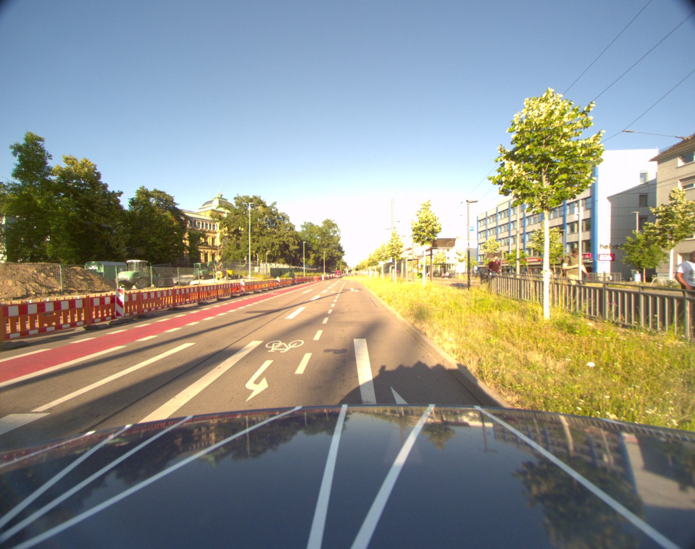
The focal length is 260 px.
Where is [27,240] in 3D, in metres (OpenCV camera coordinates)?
(-36.29, -3.79, 28.89)

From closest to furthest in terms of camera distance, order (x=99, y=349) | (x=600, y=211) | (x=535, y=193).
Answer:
(x=535, y=193) < (x=99, y=349) < (x=600, y=211)

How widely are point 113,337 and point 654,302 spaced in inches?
521

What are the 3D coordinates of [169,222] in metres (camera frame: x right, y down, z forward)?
(-31.36, -9.04, 45.15)

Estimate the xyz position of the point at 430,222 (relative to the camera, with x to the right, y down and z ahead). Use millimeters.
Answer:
(4896, -3032, 15232)

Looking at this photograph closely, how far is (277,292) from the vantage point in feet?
77.6

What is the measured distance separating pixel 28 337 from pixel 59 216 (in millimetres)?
35948

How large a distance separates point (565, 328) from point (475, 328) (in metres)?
1.75

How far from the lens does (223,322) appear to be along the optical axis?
9597mm

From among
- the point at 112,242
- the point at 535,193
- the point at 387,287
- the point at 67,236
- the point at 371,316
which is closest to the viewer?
the point at 535,193

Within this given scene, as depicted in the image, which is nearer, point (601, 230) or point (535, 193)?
point (535, 193)

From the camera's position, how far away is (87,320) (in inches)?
404

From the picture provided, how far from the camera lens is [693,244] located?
28.1 metres

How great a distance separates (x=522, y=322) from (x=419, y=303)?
5.41 meters

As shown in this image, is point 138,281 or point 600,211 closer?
point 138,281

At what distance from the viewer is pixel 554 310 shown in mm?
5897

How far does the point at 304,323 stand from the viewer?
855 cm

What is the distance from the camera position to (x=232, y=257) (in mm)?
75593

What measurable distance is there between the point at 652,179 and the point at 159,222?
76572mm

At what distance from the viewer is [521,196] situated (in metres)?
5.71

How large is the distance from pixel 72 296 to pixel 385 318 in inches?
788

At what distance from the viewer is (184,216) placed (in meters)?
68.6

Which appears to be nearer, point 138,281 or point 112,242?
point 138,281
